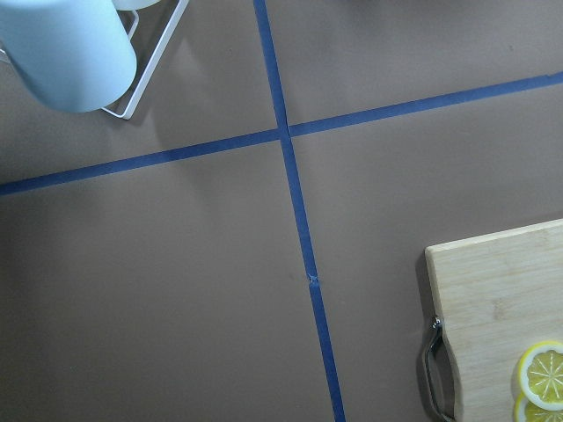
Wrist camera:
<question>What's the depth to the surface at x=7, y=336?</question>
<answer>The depth is 37.5 centimetres.</answer>
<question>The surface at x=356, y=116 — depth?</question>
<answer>The camera is 35.8 centimetres from the surface at x=356, y=116.</answer>
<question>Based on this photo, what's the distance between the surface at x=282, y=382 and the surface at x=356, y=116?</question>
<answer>About 25.0 centimetres apart.</answer>
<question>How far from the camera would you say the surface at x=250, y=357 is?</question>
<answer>Close to 37.5 centimetres.</answer>
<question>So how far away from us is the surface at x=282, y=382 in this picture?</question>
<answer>Close to 37.7 centimetres.</answer>
